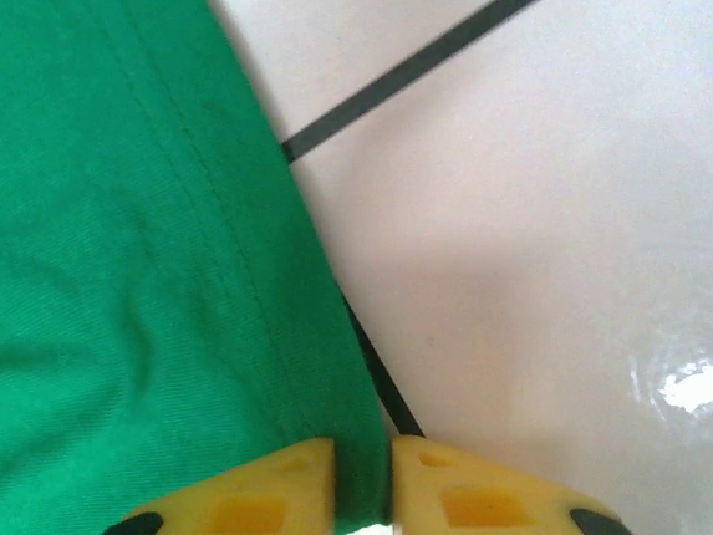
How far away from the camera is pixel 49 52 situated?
94mm

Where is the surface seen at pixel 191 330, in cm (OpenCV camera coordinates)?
(-3.2, 1.2, 9.4)

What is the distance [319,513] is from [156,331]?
0.162 feet

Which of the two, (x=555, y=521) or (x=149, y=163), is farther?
(x=149, y=163)

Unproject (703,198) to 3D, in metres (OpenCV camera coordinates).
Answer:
(0.052, -0.010, 0.073)

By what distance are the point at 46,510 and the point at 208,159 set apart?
8.8cm

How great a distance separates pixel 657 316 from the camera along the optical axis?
77 millimetres

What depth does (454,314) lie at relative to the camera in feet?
0.276

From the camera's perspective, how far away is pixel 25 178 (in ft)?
0.319

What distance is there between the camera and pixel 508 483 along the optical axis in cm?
7.0

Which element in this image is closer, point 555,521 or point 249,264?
point 555,521

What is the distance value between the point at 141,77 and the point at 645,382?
10.2 centimetres

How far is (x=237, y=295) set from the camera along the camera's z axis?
91 millimetres

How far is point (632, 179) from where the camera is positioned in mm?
75

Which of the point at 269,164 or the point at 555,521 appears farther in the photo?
the point at 269,164

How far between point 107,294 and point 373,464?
0.060 metres

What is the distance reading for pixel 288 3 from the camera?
0.274ft

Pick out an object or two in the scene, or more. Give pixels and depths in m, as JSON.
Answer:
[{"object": "green t-shirt", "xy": [103, 225], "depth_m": 0.094}]
